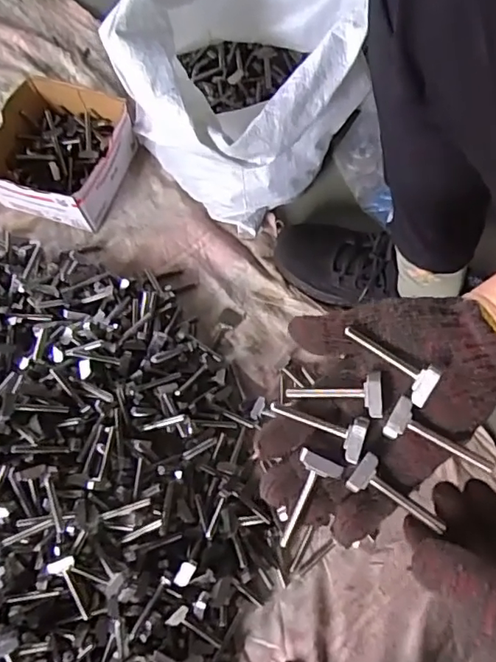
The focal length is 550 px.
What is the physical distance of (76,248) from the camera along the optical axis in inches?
26.85

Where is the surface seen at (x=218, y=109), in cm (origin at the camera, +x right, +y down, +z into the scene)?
(-3.5, -26.7, 64.9)

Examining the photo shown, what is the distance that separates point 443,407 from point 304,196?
0.434 metres

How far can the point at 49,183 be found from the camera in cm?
67.9

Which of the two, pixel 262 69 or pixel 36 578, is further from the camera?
pixel 262 69

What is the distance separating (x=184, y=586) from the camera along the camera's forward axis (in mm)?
517

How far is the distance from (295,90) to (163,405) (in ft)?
1.099

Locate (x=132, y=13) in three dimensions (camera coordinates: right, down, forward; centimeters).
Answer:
(-10.0, -27.6, 46.7)

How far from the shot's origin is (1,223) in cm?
69.5

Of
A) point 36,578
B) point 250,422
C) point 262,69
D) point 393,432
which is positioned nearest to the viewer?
point 393,432

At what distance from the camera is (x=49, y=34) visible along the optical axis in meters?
0.794

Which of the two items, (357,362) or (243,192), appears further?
(243,192)

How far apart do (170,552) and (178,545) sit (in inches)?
0.40

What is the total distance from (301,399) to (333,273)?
0.278 metres

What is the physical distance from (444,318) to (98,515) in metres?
0.379

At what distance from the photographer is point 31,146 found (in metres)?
0.691

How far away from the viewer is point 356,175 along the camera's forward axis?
68.2 cm

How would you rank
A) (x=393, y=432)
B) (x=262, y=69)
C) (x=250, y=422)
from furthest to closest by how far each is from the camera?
(x=262, y=69) → (x=250, y=422) → (x=393, y=432)

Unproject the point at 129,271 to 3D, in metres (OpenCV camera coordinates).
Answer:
(-0.145, -0.074, 0.676)

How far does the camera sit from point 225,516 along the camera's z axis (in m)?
0.549

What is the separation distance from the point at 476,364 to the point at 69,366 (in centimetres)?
42.5

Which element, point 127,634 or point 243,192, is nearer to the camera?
point 127,634

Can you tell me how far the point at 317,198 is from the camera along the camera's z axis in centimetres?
68.2
